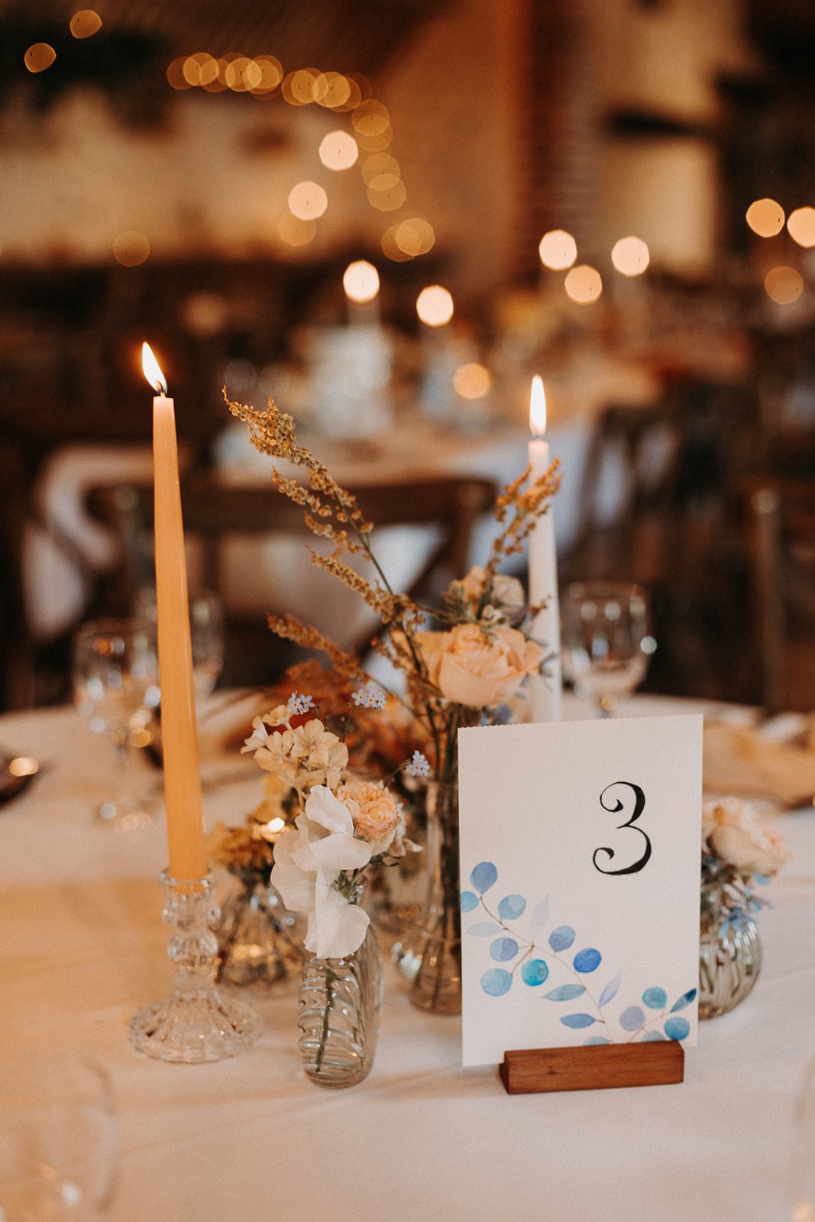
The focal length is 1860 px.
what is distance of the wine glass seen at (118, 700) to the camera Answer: I'd say 132.8 centimetres.
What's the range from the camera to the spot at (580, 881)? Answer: It's 93.3 centimetres away.
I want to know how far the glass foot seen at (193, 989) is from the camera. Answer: That's 99.2 centimetres.
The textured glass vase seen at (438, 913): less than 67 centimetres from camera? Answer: nope
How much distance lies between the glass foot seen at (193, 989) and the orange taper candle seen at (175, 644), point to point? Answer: Around 19.3 centimetres, point to point.
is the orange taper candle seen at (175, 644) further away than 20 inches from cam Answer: yep
